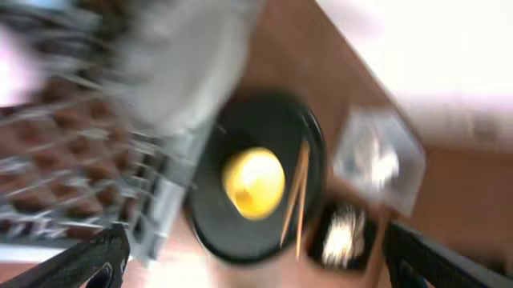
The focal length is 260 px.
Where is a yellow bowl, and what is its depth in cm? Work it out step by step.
Location: (253, 175)
Edges: (240, 152), (270, 213)
Size in pixels = √((270 − 240)² + (213 − 152)²) = 68 px
Real size ≈ 13.1 cm
Depth = focal length × real size / size in pixels = 260 × 13.1 / 68 = 50.1 cm
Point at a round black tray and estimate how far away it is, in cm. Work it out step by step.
Location: (268, 121)
Edges: (228, 262), (293, 98)
Size in pixels = √((293 − 228)² + (262 − 98)²) = 176 px
Real size ≈ 35.2 cm
Depth = focal length × real size / size in pixels = 260 × 35.2 / 176 = 52.0 cm
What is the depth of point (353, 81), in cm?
69.8
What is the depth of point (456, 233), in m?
0.86
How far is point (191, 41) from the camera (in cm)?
32.9
